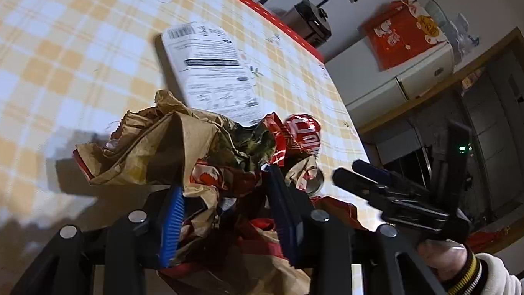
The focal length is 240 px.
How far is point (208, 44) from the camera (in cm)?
26.3
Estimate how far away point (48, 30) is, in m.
0.17
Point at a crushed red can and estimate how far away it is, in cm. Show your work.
Location: (303, 126)
Opposite edges: (290, 115), (320, 145)
Apparent size = sqrt((320 - 290)**2 + (145 - 115)**2) = 42 px
Physical size ~ 5.5 cm
Depth = focal length * physical size / apparent size = 240 * 5.5 / 42 = 31.4 cm
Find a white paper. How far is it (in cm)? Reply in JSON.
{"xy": [211, 76], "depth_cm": 25.5}
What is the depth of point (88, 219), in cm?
13.8
